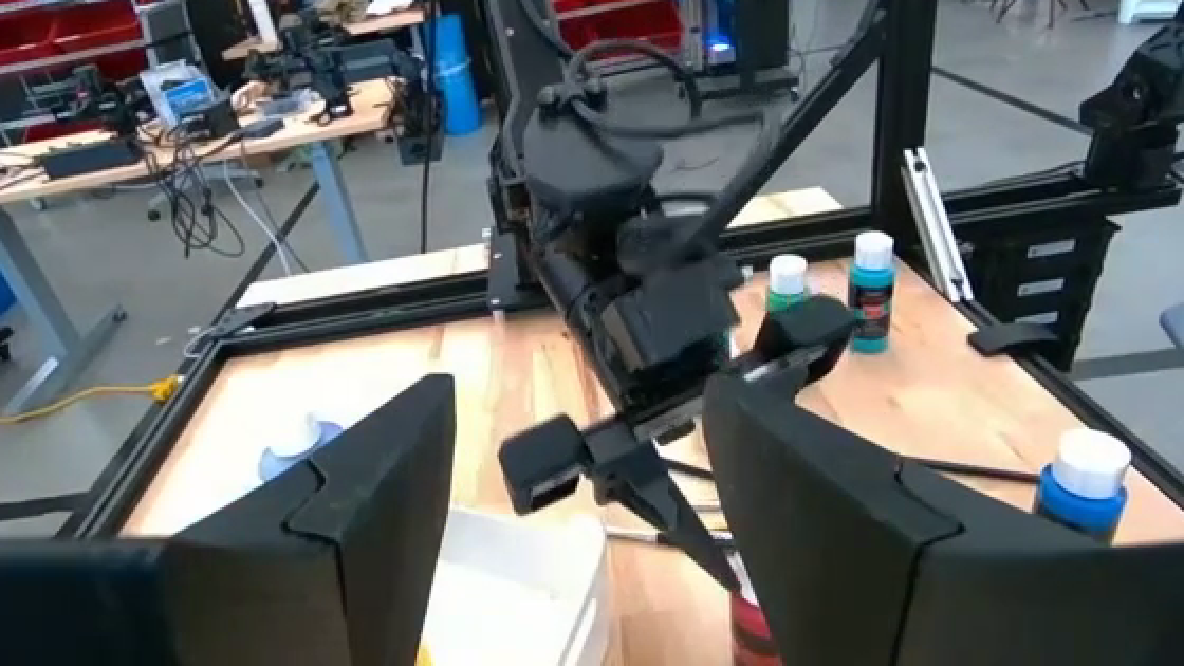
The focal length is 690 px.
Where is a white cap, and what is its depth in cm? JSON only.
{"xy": [1092, 464], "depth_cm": 32.1}
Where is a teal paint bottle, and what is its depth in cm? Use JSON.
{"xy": [876, 256], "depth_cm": 53.2}
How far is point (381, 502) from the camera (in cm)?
7.0
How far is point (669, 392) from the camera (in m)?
0.314
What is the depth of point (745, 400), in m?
0.092
